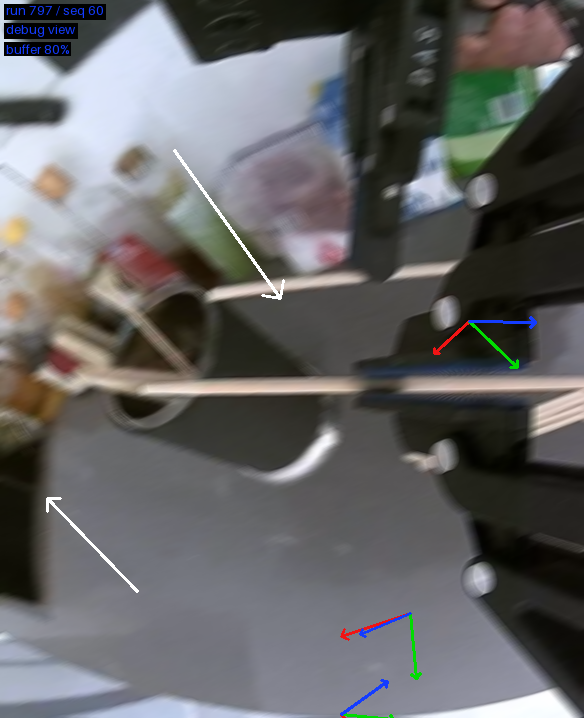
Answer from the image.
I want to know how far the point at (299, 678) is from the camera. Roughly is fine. Approx. 26 centimeters.
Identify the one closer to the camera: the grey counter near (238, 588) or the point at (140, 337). The point at (140, 337).
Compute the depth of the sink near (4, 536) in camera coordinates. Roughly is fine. Approx. 57 centimeters.
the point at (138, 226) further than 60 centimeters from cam No.
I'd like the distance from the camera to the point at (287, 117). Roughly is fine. Approx. 35 centimeters.
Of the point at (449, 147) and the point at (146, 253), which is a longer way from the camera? The point at (146, 253).
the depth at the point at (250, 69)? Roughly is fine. Approx. 30 centimeters.
